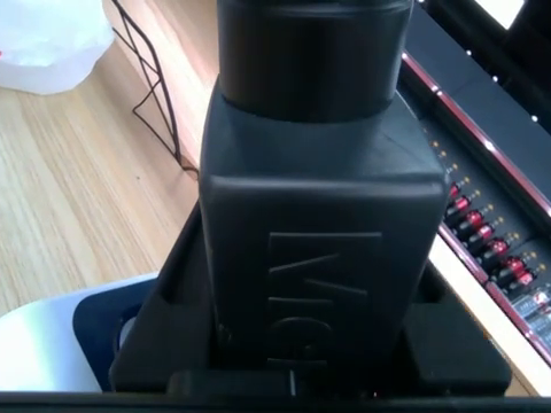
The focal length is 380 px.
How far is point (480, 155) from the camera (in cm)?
190.5
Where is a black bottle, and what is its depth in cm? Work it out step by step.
Position in the image: (323, 177)
Endpoints: (200, 184), (448, 184)
Apparent span = 448 − 200 = 248 px
Actual span ≈ 3.6 cm
Depth = focal length × actual span / apparent span = 380 × 3.6 / 248 = 5.5 cm
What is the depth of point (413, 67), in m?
2.018
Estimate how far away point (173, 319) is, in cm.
7.5
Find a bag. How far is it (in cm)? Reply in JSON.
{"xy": [24, 45], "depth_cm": 21.8}
